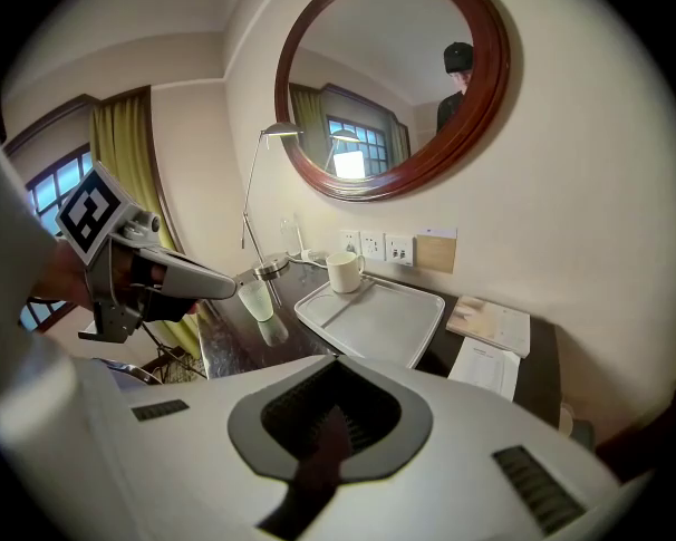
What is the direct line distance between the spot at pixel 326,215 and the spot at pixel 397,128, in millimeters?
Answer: 394 millimeters
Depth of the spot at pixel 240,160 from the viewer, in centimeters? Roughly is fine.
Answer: 100 centimeters
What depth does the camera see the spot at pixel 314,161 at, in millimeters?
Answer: 544 millimeters
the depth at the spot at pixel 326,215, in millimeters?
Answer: 639 millimeters
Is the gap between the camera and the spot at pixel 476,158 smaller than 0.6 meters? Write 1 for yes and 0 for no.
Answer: 1
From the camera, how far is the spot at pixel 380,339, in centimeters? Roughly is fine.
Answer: 31 centimeters
